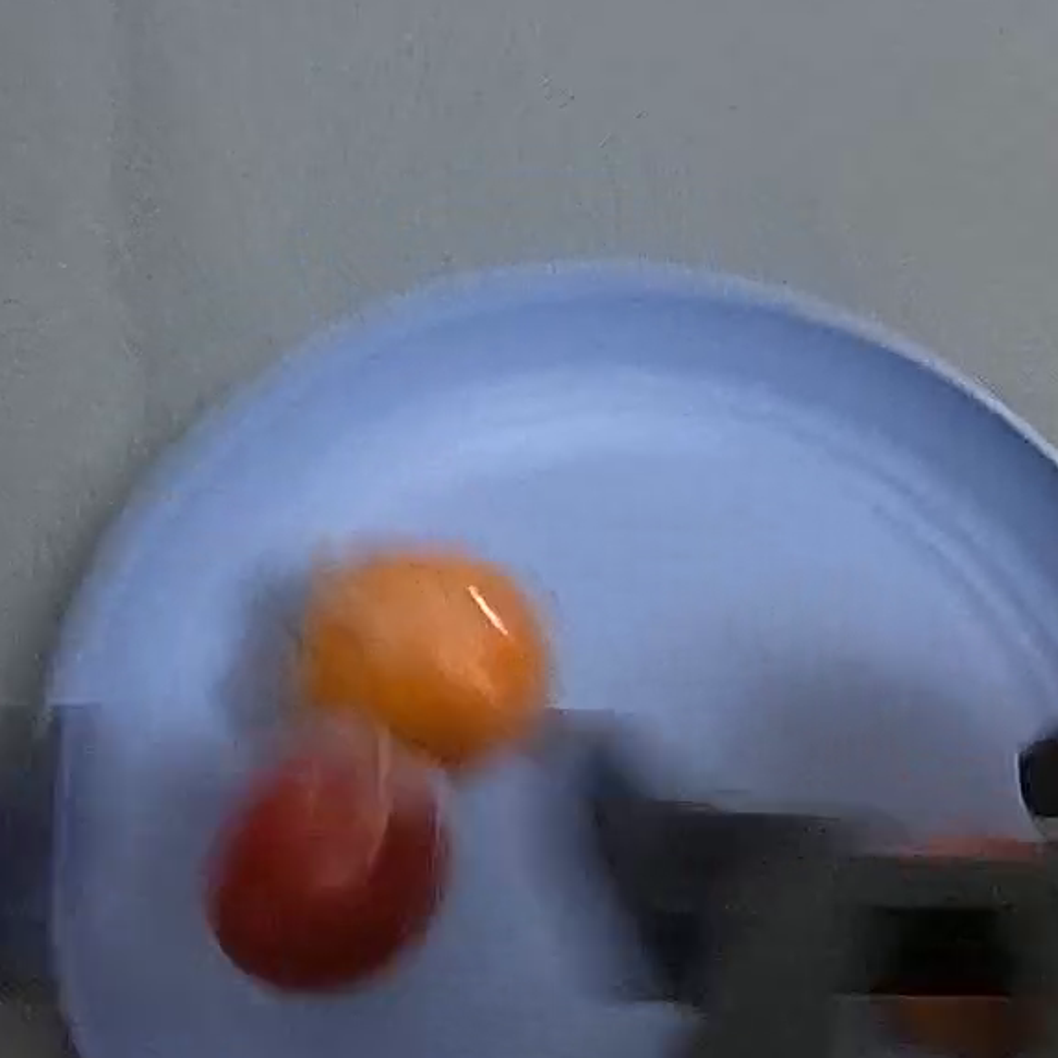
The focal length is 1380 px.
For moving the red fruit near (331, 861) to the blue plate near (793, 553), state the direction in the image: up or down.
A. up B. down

A.

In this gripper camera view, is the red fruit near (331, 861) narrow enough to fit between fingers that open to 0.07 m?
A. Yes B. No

A.

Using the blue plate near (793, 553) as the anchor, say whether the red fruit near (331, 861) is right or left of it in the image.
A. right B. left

B.

